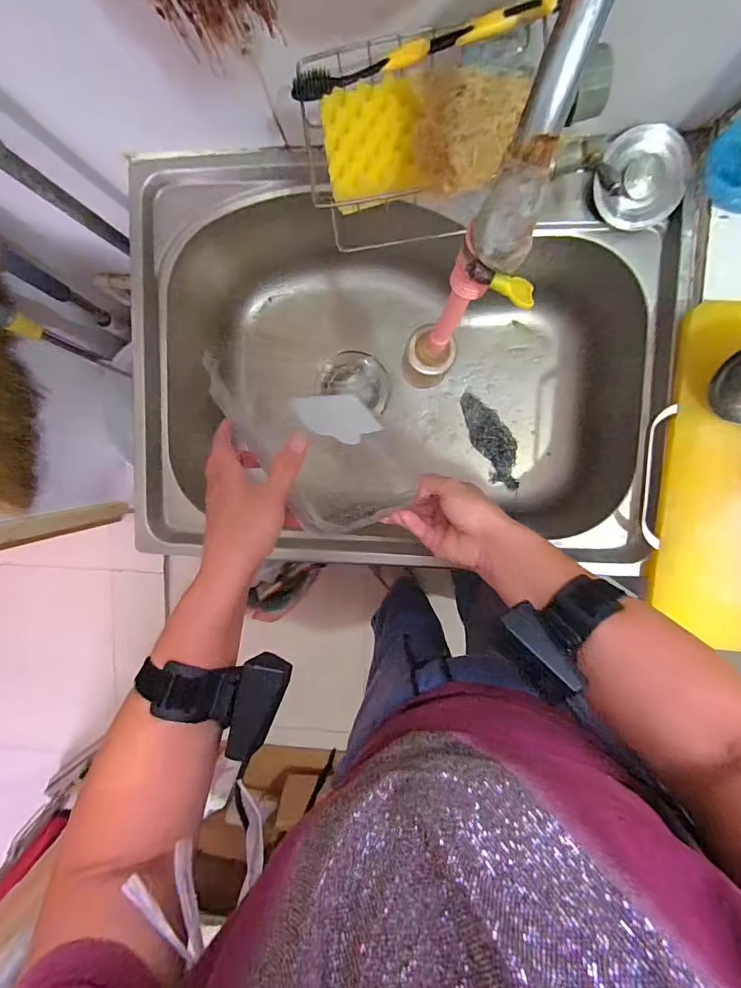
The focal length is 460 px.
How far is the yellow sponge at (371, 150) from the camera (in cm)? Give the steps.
Edge pixels: (365, 82), (366, 207)
Physical span ≈ 8.8 cm
Span in pixels = √((366 − 365)² + (207 − 82)²) = 125 px
Depth = focal length × physical span / span in pixels = 460 × 8.8 / 125 = 32.4 cm
